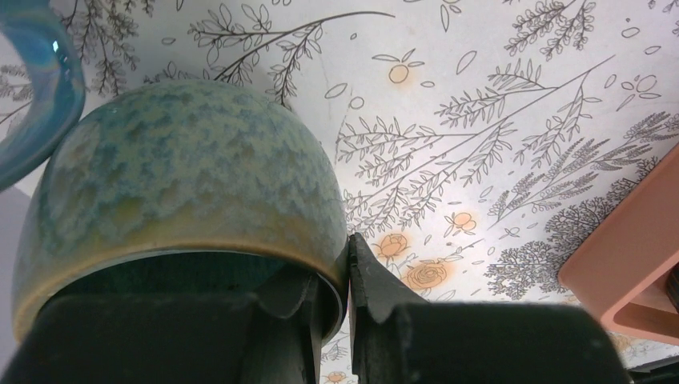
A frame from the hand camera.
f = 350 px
Relative to the camera, is the surface at x=149, y=220 farther off than the surface at x=419, y=85? True or false?
False.
Relative to the camera, is the speckled blue-green glazed mug located at x=184, y=168 farther off than the surface at x=398, y=90? True or false?
False.
Relative to the camera, is the surface at x=531, y=362 farther off than the surface at x=237, y=18? True or false?
False.
how far away is the surface at x=300, y=138 from the camera in this shot
A rough figure will do.
That's 12 centimeters.
